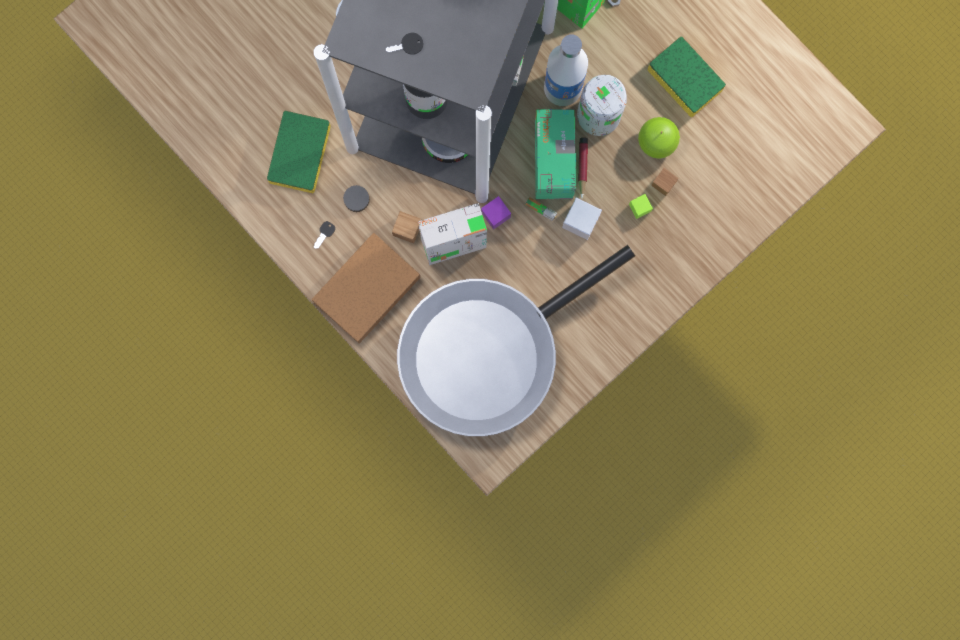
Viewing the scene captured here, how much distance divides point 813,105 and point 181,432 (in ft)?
4.657

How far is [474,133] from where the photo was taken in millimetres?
2300

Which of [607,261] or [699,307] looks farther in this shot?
[699,307]

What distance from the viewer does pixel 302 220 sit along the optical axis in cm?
255.2

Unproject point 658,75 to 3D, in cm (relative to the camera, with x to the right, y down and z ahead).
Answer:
(27.8, -38.1, 255.4)

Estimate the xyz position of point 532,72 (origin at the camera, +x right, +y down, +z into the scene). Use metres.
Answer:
(0.083, -0.391, 2.583)

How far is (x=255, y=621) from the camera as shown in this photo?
320.3 centimetres

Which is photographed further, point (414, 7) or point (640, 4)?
point (640, 4)

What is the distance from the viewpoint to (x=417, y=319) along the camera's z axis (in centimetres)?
250.2

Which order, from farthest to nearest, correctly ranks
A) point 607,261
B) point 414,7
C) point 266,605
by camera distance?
point 266,605 > point 607,261 > point 414,7

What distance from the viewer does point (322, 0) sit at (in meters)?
2.597

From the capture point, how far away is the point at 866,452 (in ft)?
10.656

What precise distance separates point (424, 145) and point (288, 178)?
0.216 meters

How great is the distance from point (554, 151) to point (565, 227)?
12.3cm

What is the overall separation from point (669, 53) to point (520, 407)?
0.599m

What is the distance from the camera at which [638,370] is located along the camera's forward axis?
3267 mm

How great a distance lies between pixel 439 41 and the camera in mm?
2052
